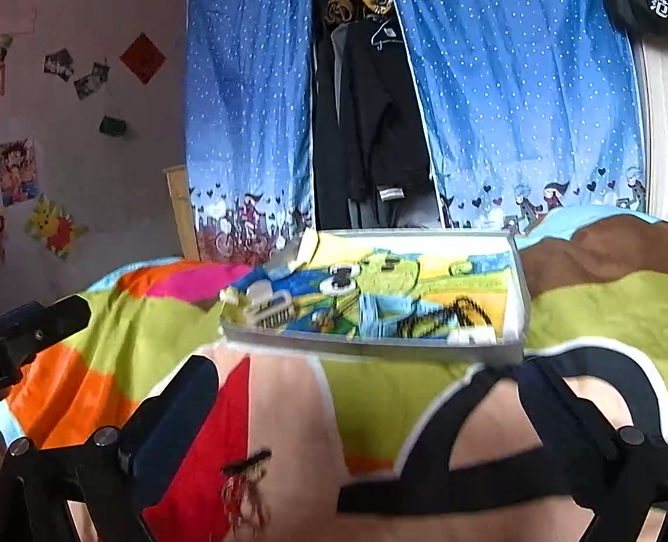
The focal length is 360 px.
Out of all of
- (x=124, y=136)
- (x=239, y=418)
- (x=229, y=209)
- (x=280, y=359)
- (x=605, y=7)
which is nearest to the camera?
(x=239, y=418)

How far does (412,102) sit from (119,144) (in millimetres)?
2051

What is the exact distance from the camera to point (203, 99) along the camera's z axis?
1275 millimetres

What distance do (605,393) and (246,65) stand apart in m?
1.347

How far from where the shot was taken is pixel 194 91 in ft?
4.178

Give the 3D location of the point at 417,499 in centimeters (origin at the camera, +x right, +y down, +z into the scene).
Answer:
(6.5, 19.2, 25.0)

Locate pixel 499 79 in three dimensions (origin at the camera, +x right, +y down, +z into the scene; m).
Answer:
(0.453, -0.538, 0.823)

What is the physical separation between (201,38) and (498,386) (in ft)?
5.056

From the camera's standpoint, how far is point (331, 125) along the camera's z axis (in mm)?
1090

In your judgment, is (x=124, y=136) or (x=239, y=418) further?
(x=124, y=136)

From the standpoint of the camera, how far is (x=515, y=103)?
0.826 metres

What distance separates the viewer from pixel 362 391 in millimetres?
340

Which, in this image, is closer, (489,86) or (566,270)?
(566,270)

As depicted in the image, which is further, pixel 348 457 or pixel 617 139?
pixel 617 139

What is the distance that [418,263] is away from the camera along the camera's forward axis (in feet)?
1.678

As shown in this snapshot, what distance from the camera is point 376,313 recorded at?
37.1 centimetres

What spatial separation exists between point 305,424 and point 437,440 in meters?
0.133

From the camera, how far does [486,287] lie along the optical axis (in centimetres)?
42.4

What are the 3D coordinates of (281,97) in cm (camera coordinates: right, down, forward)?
(-18.5, -57.7, 109.7)

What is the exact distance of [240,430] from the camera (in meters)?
0.361

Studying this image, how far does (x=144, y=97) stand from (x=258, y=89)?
65.31 inches

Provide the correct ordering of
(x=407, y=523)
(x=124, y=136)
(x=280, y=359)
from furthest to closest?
(x=124, y=136) → (x=280, y=359) → (x=407, y=523)

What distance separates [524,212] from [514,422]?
0.814 m
